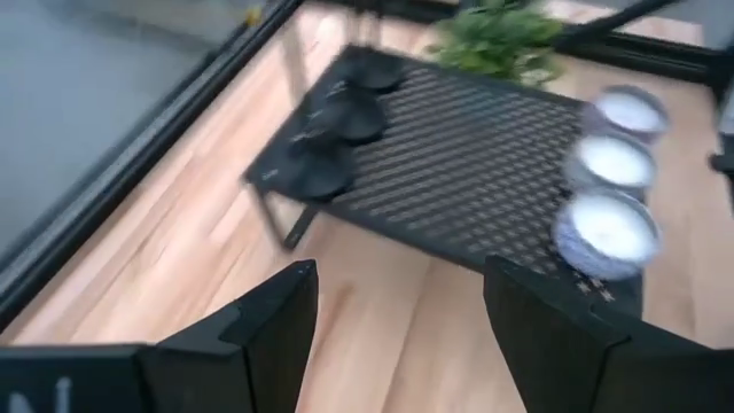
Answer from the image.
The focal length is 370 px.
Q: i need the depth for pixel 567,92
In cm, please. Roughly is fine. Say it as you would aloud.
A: fifty-nine centimetres
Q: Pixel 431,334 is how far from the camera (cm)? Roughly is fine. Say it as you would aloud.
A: thirty-eight centimetres
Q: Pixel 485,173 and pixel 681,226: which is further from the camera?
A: pixel 681,226
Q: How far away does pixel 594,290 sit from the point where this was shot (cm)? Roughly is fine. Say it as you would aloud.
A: twenty-seven centimetres
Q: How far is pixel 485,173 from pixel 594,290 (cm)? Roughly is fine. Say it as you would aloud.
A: twelve centimetres
